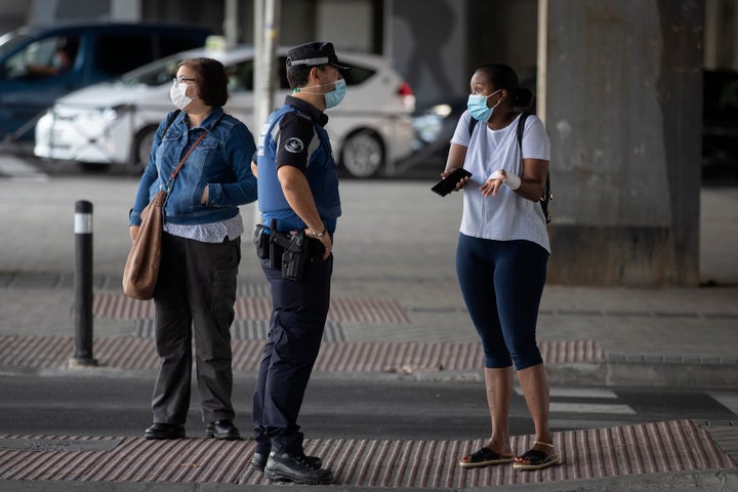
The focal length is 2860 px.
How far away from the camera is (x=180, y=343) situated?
1395 cm

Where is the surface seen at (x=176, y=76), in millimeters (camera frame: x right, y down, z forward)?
(-922, -814, 13719)

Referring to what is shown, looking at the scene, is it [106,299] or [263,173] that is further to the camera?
[106,299]

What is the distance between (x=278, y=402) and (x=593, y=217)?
40.0ft

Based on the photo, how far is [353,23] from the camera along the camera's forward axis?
66.4 metres

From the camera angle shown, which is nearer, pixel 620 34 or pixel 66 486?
pixel 66 486

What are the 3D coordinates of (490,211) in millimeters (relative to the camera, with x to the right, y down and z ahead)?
(513, -145, 12086)

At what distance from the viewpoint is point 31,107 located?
4544cm

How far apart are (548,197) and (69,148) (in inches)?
1149

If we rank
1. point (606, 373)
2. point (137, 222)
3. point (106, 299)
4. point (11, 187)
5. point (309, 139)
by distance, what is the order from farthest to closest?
point (11, 187) → point (106, 299) → point (606, 373) → point (137, 222) → point (309, 139)

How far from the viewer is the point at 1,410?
1550 cm

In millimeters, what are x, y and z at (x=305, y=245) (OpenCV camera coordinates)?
(-251, -2, 11398)

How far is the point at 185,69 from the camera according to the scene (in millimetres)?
13617

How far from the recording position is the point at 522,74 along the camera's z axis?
46.7 metres

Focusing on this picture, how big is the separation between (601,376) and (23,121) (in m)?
28.6

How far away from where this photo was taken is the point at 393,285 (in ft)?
77.7

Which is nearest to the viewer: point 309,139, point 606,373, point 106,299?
point 309,139

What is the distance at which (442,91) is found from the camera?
63.7m

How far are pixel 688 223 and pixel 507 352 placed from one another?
11.4 metres

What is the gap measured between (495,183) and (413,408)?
4529 mm

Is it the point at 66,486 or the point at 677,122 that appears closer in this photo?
the point at 66,486

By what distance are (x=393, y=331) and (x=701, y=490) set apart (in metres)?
8.38

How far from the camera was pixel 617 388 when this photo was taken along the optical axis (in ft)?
57.7
